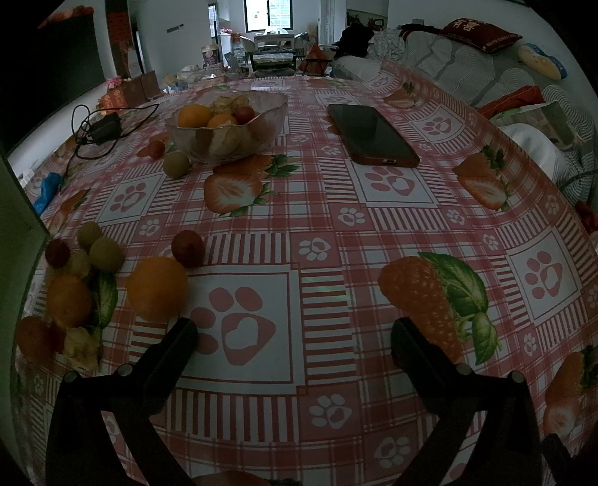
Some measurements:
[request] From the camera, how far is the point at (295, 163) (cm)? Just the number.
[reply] 19.7
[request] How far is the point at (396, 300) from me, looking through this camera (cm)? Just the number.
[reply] 12.0
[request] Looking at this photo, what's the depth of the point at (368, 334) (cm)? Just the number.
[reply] 11.0
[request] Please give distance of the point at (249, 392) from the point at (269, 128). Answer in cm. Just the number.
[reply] 20.8
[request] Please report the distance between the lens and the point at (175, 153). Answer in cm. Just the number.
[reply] 17.9
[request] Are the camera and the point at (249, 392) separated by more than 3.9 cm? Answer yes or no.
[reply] Yes
